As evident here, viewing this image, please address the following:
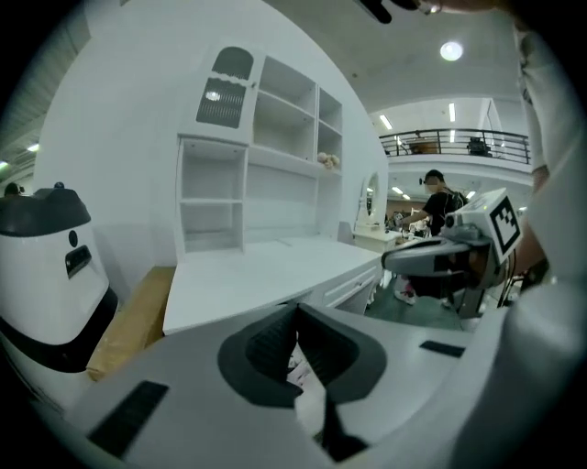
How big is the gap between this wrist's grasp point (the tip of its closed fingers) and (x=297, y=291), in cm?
28.5

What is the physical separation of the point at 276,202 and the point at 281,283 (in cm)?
63.4

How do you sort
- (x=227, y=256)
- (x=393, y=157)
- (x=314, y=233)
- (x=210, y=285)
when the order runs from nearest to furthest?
(x=210, y=285)
(x=227, y=256)
(x=314, y=233)
(x=393, y=157)

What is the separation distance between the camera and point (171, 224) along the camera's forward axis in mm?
569

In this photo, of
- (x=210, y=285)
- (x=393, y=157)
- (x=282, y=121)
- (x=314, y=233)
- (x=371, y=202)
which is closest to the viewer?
(x=210, y=285)

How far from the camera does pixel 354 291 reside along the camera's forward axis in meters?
0.60

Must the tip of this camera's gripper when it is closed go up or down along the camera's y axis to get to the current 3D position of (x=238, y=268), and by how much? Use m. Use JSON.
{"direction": "down", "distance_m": 0.072}

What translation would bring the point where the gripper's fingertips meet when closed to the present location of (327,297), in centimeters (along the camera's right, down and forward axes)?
(11.0, 17.6, 36.5)

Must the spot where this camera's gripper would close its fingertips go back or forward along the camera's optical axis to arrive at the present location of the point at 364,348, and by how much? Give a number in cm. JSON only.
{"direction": "back", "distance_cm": 6.3}

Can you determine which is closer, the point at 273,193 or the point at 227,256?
the point at 227,256

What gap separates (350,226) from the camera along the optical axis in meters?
1.54

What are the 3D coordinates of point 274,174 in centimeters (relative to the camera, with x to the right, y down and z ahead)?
(-14.0, -40.4, 87.3)

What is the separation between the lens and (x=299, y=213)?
3.467 ft

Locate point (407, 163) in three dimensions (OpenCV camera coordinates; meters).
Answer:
(3.419, -2.190, 3.269)

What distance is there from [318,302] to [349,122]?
5.798ft

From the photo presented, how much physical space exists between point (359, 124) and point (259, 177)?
1561 mm

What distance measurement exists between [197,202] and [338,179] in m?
0.90

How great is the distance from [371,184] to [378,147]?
2.345 feet

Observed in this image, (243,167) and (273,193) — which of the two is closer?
(243,167)

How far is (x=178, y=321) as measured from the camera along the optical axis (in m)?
0.21

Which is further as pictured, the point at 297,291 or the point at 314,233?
the point at 314,233

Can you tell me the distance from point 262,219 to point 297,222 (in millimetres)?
290

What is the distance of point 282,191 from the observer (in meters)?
0.93

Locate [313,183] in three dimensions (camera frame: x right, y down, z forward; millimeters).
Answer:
(143, -420, 1085)

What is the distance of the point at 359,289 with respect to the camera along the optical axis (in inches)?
24.74

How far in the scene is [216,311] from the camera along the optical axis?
0.26 meters

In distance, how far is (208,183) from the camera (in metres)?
0.65
